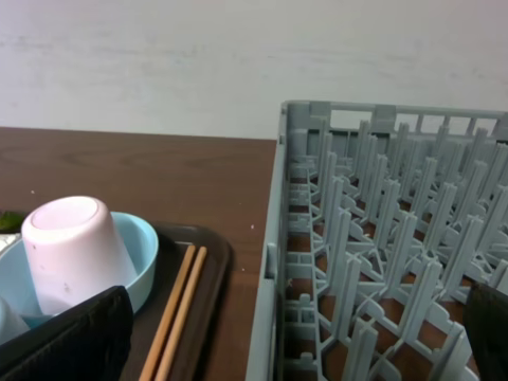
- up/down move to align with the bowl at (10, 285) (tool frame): Down 10.7 centimeters.
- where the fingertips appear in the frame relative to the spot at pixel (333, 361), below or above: Above.
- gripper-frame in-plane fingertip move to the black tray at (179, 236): Left 12.0 centimeters; down 12.8 centimeters.
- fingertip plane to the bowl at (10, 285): 13.6 centimeters.
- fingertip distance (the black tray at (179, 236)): 29.8 centimeters.
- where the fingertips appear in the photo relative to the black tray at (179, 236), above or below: Below.
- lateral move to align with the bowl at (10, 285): Left 21.9 centimeters.
